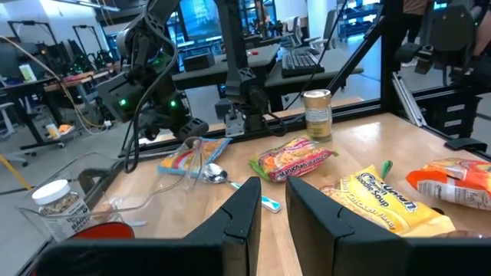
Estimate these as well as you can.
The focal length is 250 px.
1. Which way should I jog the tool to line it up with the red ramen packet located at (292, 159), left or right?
right
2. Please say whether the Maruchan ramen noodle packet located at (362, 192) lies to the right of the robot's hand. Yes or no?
yes
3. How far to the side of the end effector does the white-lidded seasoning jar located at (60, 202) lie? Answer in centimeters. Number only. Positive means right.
-28.0
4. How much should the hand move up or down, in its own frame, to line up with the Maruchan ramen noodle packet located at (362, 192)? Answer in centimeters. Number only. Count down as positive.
11.8
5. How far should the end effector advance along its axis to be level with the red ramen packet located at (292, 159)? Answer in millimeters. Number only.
316
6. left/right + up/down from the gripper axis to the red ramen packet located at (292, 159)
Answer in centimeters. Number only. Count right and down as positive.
[7.1, 13.2]
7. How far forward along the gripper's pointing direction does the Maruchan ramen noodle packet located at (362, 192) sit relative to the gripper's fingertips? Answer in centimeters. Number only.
18.5
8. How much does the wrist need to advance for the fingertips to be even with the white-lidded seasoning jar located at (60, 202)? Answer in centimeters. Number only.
20.4
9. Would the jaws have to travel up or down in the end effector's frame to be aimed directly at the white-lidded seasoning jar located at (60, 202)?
down
